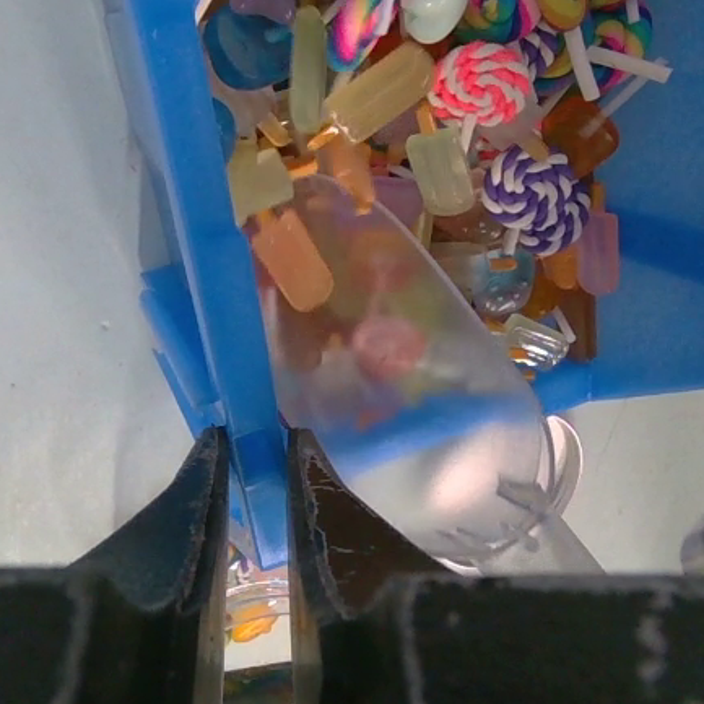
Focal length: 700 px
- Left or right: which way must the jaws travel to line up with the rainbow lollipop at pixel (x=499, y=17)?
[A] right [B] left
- A
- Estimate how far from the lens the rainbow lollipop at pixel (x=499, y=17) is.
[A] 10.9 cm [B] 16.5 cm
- B
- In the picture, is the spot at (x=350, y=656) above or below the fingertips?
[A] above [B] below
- B
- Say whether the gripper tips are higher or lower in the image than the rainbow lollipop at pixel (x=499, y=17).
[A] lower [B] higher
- A
